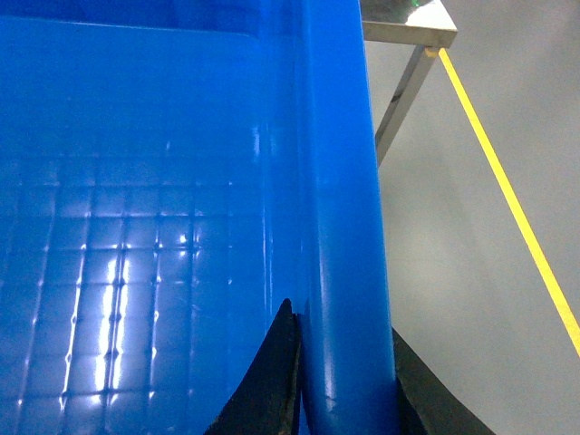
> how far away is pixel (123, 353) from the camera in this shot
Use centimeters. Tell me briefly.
The distance between the lens and pixel (123, 353) is 20.8 cm.
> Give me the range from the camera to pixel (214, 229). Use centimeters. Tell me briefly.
The distance between the lens and pixel (214, 229) is 23.5 cm.
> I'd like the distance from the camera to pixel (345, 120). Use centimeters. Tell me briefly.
In camera coordinates, pixel (345, 120) has a depth of 8.1 cm.
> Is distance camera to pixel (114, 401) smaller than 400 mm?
yes
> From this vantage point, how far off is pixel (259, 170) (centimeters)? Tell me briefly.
Pixel (259, 170) sits 25.0 cm from the camera.
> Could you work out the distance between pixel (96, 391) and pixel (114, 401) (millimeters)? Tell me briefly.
From pixel (96, 391) to pixel (114, 401) it is 12 mm.
